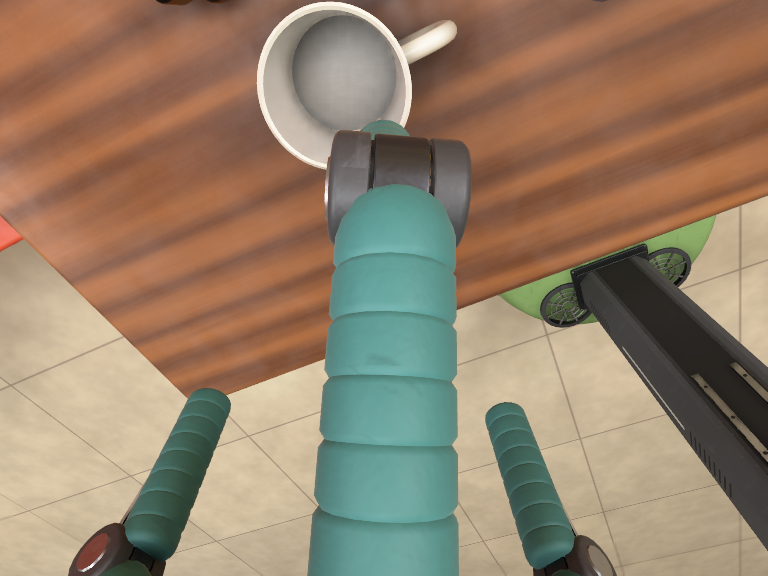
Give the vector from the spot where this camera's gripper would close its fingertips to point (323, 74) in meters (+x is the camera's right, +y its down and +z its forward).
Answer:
(-0.041, -0.178, 0.190)

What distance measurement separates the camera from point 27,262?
1.24m

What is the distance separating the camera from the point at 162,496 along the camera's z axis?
0.349 ft

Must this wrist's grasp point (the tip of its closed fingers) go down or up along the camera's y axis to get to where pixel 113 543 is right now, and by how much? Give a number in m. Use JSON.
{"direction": "down", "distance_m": 0.043}

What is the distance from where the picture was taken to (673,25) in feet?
1.02

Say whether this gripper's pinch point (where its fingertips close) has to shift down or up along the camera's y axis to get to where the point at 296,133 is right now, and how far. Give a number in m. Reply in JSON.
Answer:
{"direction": "up", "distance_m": 0.120}

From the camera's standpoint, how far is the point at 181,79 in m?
0.33

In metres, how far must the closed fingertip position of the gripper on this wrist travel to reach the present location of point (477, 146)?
0.28

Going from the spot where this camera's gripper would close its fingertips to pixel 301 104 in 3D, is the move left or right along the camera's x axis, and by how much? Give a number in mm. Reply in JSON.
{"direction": "left", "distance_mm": 59}

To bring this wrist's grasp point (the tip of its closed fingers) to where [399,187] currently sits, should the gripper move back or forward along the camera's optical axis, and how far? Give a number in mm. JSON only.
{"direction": "back", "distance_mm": 85}

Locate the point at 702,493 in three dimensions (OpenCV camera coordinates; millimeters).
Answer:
(1471, 949, 1946)

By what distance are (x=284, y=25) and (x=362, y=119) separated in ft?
0.38

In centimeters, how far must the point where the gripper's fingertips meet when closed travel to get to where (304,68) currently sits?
26.7

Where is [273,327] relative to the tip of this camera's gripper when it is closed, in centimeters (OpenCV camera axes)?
(-11.5, 2.7, 32.7)

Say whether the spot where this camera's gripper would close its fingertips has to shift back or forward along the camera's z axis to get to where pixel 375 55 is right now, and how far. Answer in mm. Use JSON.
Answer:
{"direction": "forward", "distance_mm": 184}

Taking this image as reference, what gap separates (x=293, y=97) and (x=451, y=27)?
128 mm

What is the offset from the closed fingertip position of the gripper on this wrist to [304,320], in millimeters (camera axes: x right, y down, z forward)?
(-80, 19, 323)

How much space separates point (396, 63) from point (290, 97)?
80 mm

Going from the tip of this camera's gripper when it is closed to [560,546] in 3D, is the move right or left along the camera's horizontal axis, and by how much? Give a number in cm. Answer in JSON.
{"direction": "right", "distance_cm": 4.9}

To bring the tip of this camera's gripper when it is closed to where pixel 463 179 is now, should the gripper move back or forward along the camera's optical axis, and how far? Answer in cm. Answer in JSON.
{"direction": "back", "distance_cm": 8.4}
